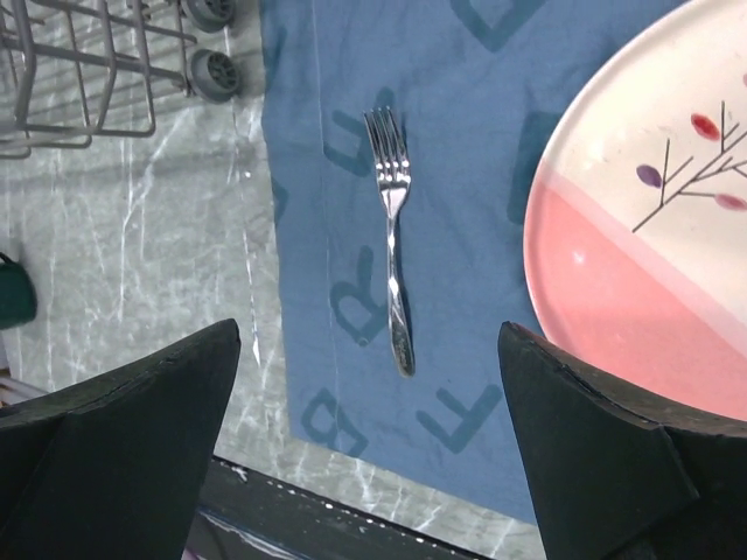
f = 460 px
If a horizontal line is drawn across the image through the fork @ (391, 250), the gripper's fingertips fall below it.
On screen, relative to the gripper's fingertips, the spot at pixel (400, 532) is lower.
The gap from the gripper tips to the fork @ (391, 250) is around 13.9 centimetres.
